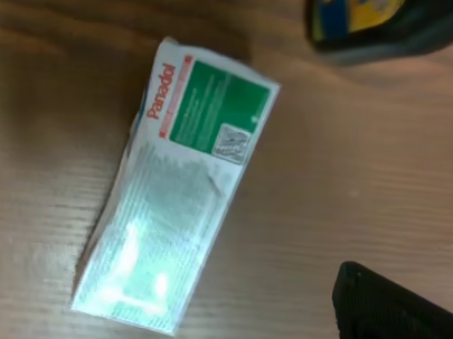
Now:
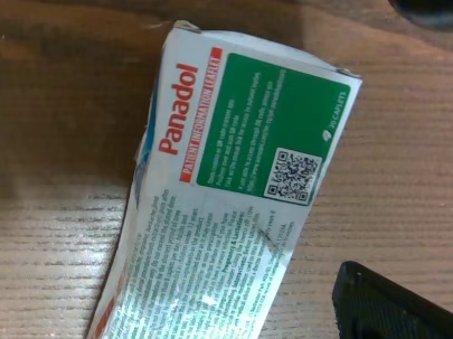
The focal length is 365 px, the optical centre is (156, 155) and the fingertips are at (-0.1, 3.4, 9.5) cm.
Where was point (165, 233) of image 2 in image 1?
[146, 171]
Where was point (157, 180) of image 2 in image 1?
[143, 136]
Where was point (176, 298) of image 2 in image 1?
[149, 217]
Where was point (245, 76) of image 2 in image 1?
[205, 75]
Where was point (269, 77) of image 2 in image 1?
[219, 78]
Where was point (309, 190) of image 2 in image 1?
[241, 154]
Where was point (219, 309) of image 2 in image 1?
[179, 232]
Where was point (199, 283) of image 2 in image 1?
[166, 209]
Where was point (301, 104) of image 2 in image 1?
[239, 97]
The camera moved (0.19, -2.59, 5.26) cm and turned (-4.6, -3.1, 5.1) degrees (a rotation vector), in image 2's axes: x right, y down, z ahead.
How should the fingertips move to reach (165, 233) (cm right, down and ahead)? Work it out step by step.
Same point in image 1: (146, 171)
Lens distortion: small
Corrected for the turn = (146, 171) rotated by (4.6, 3.1, -5.1) degrees = (166, 142)
Shift in y = 142 - 233 = -91 px
Pixels from centre = 142 - 155 = -13 px
Depth = (focal length * move down - pixels from centre * move ahead) / shift = (365 * (-2.59) - (-13) * 5.26) / (-91) = (-945.35 - (-68.38)) / (-91) = -876.97 / (-91) = 9.6 cm
Right of the camera = (x - centre x) * depth / focal length = (165 - 156) * 9.6 / 365 = 0.2 cm
Down from the camera = (y - centre y) * depth / focal length = (233 - 155) * 9.6 / 365 = 2.1 cm
From the fingertips = (right, down, depth) - fingertips = (0.2, 2.1, 9.6) - (-0.1, 3.4, 9.5) = (0.3, -1.3, 0.1) cm
Between the fingers? maybe
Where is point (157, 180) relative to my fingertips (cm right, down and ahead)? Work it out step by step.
Same point in image 1: (143, 136)
Lens distortion: small
Corrected for the turn = (143, 136) rotated by (4.6, 3.1, -5.1) degrees = (160, 107)
Shift in y = 107 - 180 = -73 px
Pixels from centre = 107 - 155 = -48 px
Depth = (focal length * move down - pixels from centre * move ahead) / shift = (365 * (-2.59) - (-48) * 5.26) / (-73) = (-945.35 - (-252.48)) / (-73) = -692.87 / (-73) = 9.5 cm
Right of the camera = (x - centre x) * depth / focal length = (157 - 156) * 9.5 / 365 = 0.0 cm
Down from the camera = (y - centre y) * depth / focal length = (180 - 155) * 9.5 / 365 = 0.7 cm
From the fingertips = (right, down, depth) - fingertips = (0.0, 0.7, 9.5) - (-0.1, 3.4, 9.5) = (0.1, -2.7, 0.0) cm
Between the fingers? no
